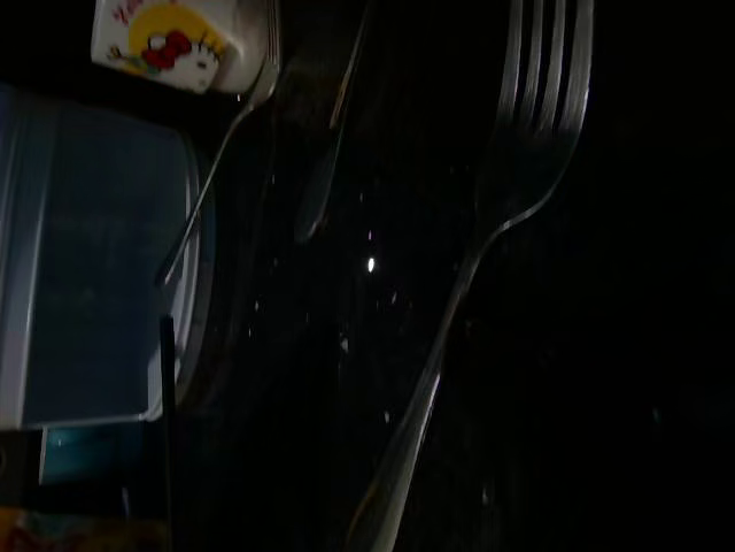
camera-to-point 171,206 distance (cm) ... 30.2
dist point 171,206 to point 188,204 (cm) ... 1.4
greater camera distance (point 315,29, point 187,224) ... point 187,224
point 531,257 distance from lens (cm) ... 10.7
